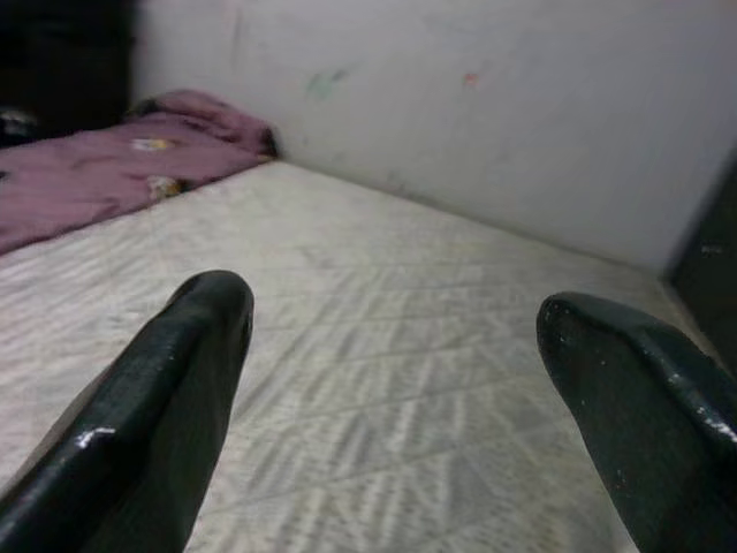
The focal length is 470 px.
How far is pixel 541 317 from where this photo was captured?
0.102m

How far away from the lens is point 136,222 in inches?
39.54

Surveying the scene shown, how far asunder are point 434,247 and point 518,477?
2.277ft

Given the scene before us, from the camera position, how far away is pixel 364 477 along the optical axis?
0.571m

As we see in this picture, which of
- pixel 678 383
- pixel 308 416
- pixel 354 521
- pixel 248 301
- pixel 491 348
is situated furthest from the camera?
pixel 491 348

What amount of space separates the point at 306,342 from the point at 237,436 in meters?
0.219

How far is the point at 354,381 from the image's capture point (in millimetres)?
714

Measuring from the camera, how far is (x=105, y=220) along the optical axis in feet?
3.233

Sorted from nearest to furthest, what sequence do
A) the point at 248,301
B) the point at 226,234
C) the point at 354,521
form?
the point at 248,301
the point at 354,521
the point at 226,234

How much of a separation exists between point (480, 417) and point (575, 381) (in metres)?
0.665

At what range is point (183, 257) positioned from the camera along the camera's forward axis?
3.027 feet

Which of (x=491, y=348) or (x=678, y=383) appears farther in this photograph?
(x=491, y=348)

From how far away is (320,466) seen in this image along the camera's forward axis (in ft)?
1.877

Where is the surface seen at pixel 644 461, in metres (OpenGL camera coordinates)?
(0.040, -0.027, -0.068)

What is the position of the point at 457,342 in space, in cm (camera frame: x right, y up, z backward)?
(16.1, -12.3, -86.6)

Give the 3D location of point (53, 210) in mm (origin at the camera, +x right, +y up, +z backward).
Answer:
(-640, 133, -944)

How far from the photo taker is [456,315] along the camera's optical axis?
3.120 feet

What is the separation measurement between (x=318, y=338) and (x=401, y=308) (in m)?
0.206

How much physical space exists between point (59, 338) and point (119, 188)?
0.529 meters

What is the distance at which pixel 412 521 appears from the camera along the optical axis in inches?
21.06

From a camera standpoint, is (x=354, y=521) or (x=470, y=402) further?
(x=470, y=402)

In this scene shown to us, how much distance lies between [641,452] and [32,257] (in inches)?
39.07
